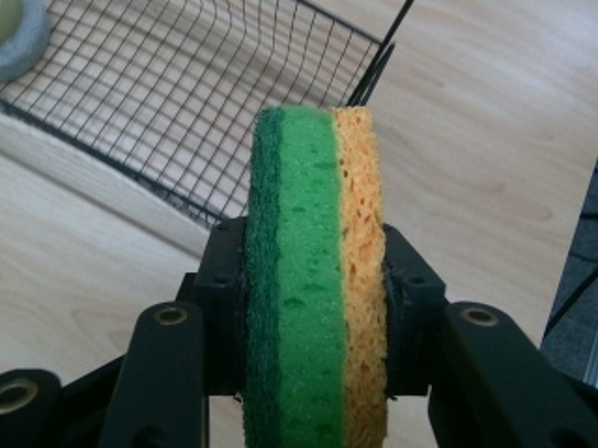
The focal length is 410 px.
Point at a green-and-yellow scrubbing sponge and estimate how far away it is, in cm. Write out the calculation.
Location: (314, 239)
Endpoints: (249, 277), (382, 277)
Size in pixels = 382 - 249 = 133 px
True size ≈ 2.5 cm
Depth = focal length · true size / size in pixels = 410 · 2.5 / 133 = 7.7 cm
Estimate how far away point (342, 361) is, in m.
0.070
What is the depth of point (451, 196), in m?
0.304
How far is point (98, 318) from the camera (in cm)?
26.4
